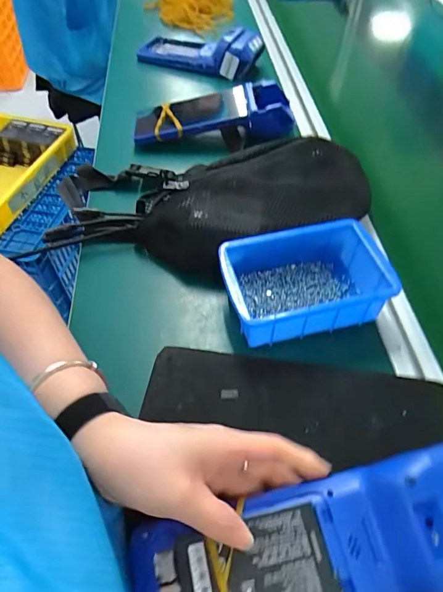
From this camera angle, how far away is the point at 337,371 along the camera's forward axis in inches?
14.19

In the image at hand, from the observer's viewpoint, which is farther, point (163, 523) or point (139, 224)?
point (139, 224)

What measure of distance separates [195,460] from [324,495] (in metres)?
0.09

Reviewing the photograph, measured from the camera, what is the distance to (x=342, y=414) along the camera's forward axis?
0.34m

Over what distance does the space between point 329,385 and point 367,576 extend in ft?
0.46

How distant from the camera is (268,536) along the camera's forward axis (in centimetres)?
25.7

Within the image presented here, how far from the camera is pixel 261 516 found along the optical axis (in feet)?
0.86

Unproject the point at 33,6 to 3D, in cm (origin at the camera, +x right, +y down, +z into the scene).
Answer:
(-43.8, -67.3, 95.8)

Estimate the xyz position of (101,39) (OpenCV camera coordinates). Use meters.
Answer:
(-0.290, -0.620, 0.994)

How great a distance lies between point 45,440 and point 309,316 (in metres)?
0.22

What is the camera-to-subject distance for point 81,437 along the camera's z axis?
0.24 m

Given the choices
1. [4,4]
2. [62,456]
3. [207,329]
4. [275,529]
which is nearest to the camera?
[62,456]

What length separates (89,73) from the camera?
1.04 m

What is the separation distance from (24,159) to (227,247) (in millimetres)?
881

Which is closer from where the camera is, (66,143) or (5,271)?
(5,271)

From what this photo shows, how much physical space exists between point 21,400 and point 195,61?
2.154 feet

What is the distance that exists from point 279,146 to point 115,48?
29.22 inches

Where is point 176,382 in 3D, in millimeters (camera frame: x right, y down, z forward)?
(-39, 75, 357)

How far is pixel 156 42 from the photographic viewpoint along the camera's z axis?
0.73 meters

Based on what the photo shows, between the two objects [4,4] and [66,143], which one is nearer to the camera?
[66,143]

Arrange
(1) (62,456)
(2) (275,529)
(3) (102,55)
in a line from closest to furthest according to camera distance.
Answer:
(1) (62,456)
(2) (275,529)
(3) (102,55)

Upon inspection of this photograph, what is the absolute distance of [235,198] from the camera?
423 millimetres

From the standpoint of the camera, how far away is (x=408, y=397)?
0.34 meters
